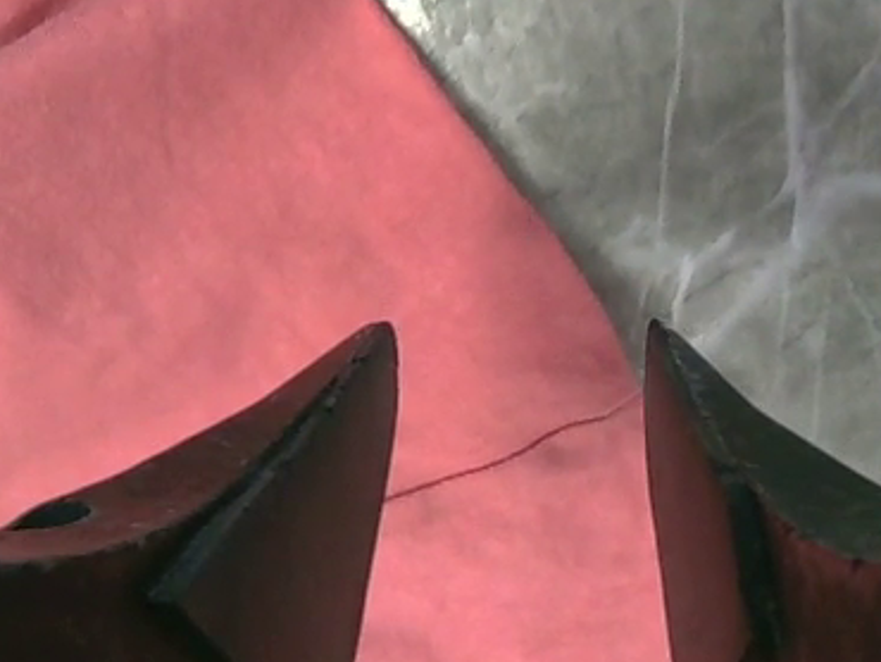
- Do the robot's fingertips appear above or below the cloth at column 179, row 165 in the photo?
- Below
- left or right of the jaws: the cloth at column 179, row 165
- Left
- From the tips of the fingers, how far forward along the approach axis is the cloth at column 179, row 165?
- 38 millimetres
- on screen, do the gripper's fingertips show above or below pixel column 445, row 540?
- Above
